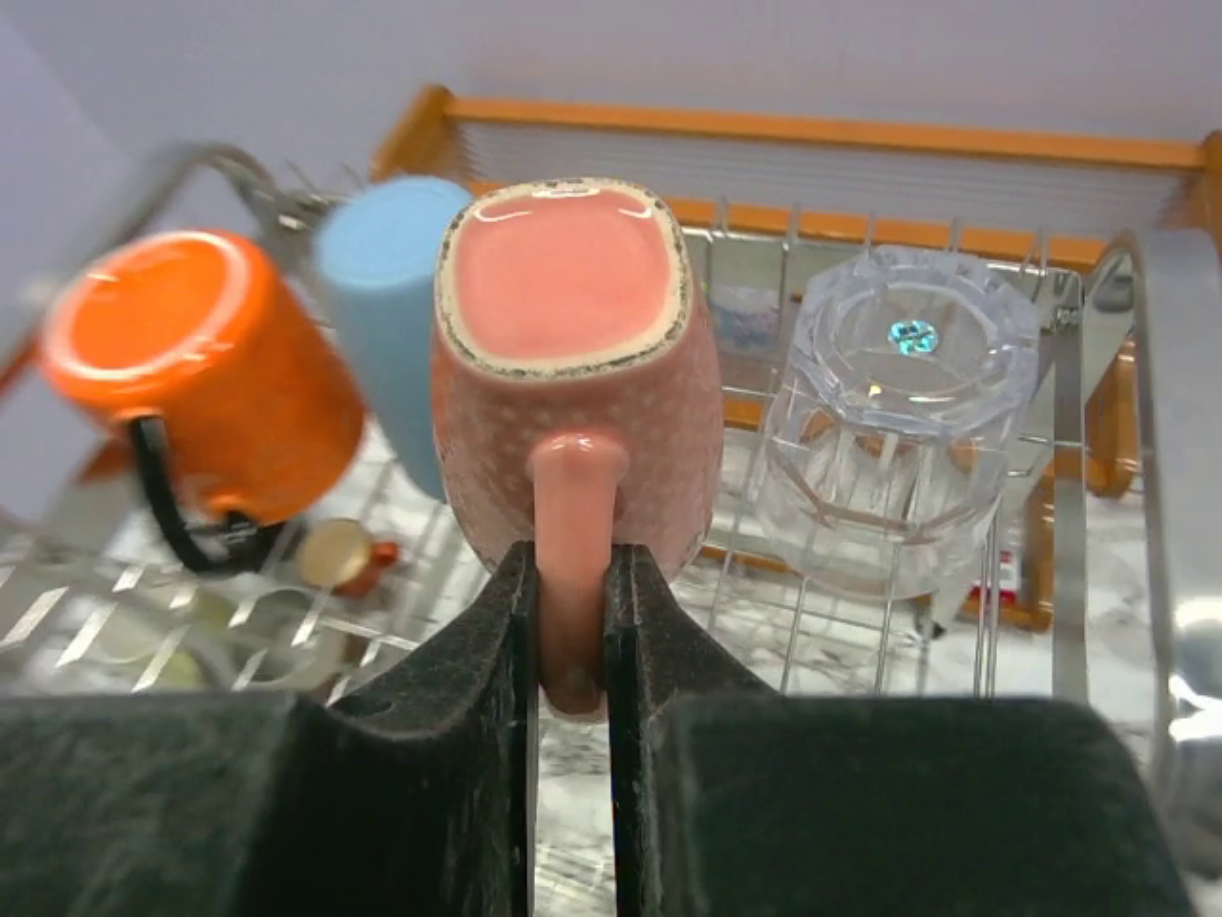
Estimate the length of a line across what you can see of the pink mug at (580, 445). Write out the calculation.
Actual span ≈ 5.3 cm
Edge pixels: (440, 458), (721, 434)
Span in the image = √((721 − 440)² + (458 − 434)²) = 282 px
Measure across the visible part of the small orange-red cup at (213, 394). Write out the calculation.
Actual span ≈ 11.5 cm
Edge pixels: (111, 253), (299, 513)
Span in the image = √((299 − 111)² + (513 − 253)²) = 321 px
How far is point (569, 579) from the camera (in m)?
0.122
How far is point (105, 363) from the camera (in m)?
0.242
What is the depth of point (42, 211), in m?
0.649
